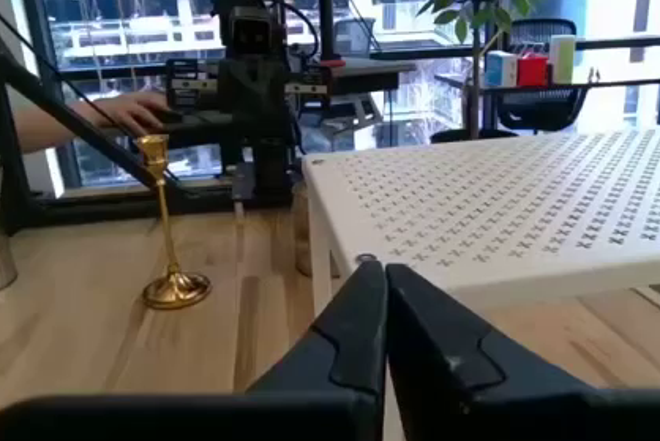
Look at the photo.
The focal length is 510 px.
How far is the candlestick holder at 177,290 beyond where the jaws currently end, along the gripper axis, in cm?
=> 34.7 cm
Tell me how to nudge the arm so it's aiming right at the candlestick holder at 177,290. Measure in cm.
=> left by 17.8 cm, then down by 21.5 cm
